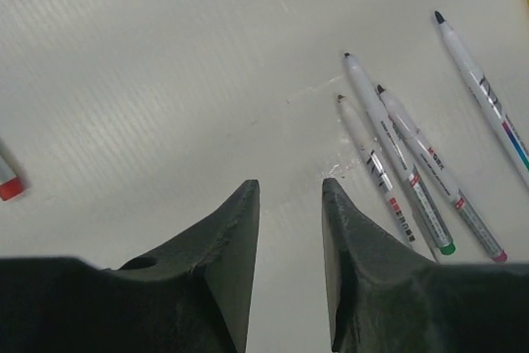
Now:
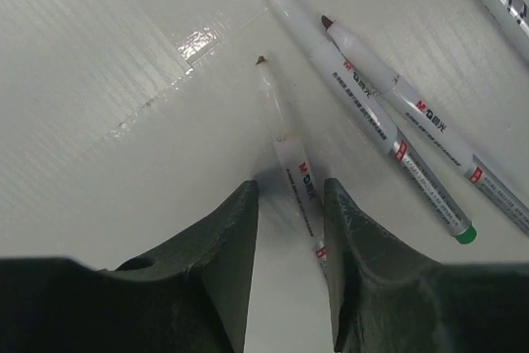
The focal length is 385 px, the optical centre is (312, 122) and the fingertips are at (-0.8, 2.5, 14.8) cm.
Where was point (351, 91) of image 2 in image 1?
[390, 134]
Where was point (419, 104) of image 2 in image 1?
[430, 149]
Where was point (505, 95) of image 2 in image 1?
[480, 152]
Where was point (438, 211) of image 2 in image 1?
[432, 226]
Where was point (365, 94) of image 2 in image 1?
[397, 138]
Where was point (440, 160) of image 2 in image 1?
[437, 190]
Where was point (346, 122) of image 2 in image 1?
[381, 155]
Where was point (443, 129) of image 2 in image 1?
[442, 168]
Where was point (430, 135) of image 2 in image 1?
[434, 171]
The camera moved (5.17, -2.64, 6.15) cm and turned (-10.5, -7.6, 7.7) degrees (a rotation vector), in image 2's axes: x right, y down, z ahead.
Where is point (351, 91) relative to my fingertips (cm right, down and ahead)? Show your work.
Match in image 1: (390, 134)
Lens distortion: small
Corrected for the turn = (390, 134) rotated by (10.5, 7.6, -7.7) degrees = (443, 47)
Shift in x = 443 − 351 = 92 px
Pixels from centre = 443 − 312 = 131 px
Depth = (focal length × move right − pixels from centre × move ahead) ÷ shift = (385 × 5.17 − 131 × 6.15) ÷ 92 = (1990.45 − 805.65) ÷ 92 = 1184.8 ÷ 92 = 12.9 cm
Right of the camera = (x − centre x) × depth ÷ focal length = (351 − 312) × 12.9 ÷ 385 = 1.3 cm
Down from the camera = (y − centre y) × depth ÷ focal length = (91 − 122) × 12.9 ÷ 385 = -1.0 cm
Offset = (right, down, depth) − fingertips = (1.3, -1.0, 12.9) − (-0.8, 2.5, 14.8) = (2.1, -3.5, -1.9) cm
Between the fingers? no
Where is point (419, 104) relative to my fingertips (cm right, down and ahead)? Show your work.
Match in image 1: (430, 149)
Lens distortion: small
Corrected for the turn = (430, 149) rotated by (10.5, 7.6, -7.7) degrees = (488, 57)
Shift in x = 488 − 419 = 69 px
Pixels from centre = 488 − 312 = 176 px
Depth = (focal length × move right − pixels from centre × move ahead) ÷ shift = (385 × 5.17 − 176 × 6.15) ÷ 69 = (1990.45 − 1082.4) ÷ 69 = 908.05 ÷ 69 = 13.2 cm
Right of the camera = (x − centre x) × depth ÷ focal length = (419 − 312) × 13.2 ÷ 385 = 3.7 cm
Down from the camera = (y − centre y) × depth ÷ focal length = (104 − 122) × 13.2 ÷ 385 = -0.6 cm
Offset = (right, down, depth) − fingertips = (3.7, -0.6, 13.2) − (-0.8, 2.5, 14.8) = (4.5, -3.1, -1.6) cm
Between the fingers? no
